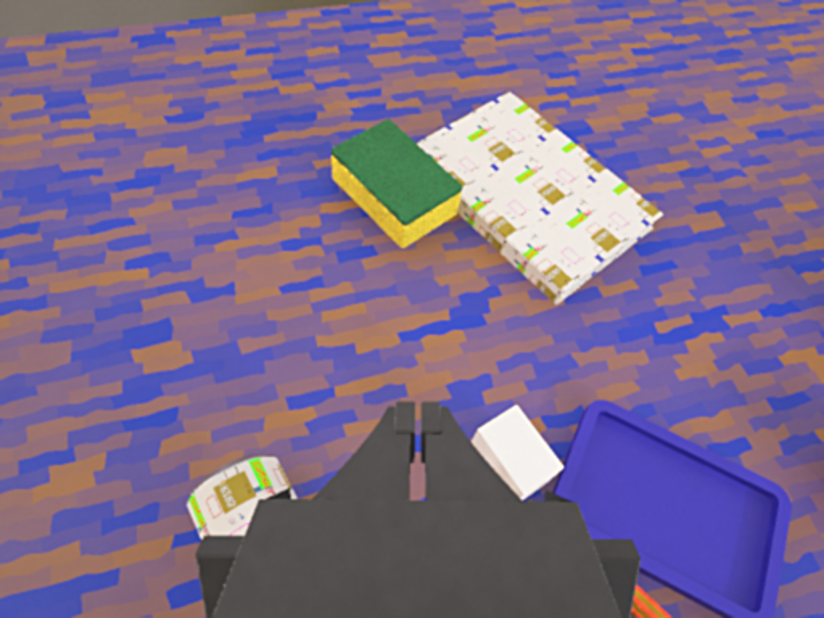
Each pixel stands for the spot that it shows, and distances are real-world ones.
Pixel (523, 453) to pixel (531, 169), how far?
248mm
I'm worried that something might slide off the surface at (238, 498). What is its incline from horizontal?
1 deg
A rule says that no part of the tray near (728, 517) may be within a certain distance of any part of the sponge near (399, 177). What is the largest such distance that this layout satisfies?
179mm
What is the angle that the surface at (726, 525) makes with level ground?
0 deg
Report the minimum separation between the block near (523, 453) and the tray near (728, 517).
6mm
